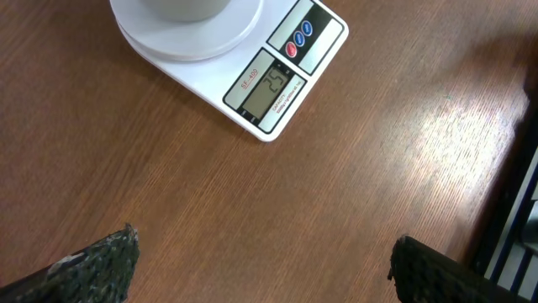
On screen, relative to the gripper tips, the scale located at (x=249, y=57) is higher.
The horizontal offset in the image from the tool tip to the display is 0.4 cm right.
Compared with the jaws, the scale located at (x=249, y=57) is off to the left.
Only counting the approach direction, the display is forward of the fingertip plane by 19.7 cm.
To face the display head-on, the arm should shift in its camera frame up.
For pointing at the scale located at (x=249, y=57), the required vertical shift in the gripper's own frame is up.
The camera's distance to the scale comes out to 26.3 cm.
